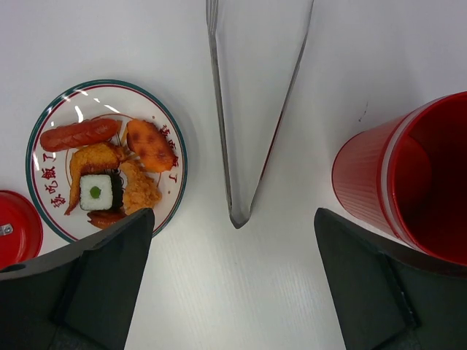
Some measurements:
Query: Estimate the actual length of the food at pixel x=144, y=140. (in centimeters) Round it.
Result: I'd say 7 cm.
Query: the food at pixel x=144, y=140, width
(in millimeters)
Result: It's about 34 mm across.
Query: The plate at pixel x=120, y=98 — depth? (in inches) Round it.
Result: About 13 in.
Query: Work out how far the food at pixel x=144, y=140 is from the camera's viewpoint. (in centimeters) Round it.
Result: Depth: 32 cm.
